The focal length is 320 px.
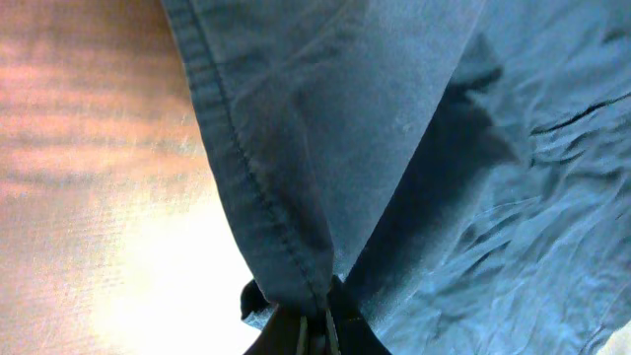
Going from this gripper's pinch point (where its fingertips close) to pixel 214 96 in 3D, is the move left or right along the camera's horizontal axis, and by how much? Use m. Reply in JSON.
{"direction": "left", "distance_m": 0.053}

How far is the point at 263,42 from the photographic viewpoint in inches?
6.89

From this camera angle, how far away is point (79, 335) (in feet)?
0.56

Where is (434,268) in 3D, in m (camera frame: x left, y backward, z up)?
(-0.086, -0.237, -0.067)

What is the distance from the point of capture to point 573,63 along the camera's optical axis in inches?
10.10

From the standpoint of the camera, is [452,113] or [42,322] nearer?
[42,322]

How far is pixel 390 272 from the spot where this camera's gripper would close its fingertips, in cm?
14.1

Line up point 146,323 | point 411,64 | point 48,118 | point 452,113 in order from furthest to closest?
point 452,113
point 411,64
point 146,323
point 48,118

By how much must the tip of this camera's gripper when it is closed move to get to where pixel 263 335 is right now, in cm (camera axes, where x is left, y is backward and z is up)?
(0.9, 3.5, 0.4)

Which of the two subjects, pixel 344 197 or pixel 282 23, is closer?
pixel 282 23

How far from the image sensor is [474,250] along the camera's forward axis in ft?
0.85

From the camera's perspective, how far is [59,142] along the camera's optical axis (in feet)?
0.51

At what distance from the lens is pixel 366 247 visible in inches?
8.78

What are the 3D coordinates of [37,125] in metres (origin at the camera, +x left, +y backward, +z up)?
(0.133, -0.150, 0.025)

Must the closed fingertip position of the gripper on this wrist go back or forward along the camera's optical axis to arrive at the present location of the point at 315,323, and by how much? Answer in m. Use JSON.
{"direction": "back", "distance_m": 0.021}

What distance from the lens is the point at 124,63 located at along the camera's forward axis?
0.16 metres

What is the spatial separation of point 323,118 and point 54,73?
0.14 meters

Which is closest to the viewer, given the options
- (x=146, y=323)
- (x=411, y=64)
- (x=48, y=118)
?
(x=48, y=118)

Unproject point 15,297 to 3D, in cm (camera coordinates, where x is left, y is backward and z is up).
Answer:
(15.2, -15.9, -6.0)

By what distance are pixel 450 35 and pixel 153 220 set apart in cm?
22.2

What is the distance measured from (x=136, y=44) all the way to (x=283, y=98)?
0.08m

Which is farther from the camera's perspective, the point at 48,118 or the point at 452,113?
the point at 452,113

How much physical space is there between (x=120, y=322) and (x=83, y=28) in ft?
0.51

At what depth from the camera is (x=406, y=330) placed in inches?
9.85

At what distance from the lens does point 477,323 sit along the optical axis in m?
0.27

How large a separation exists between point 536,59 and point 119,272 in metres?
0.32

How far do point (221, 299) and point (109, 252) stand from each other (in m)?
0.07
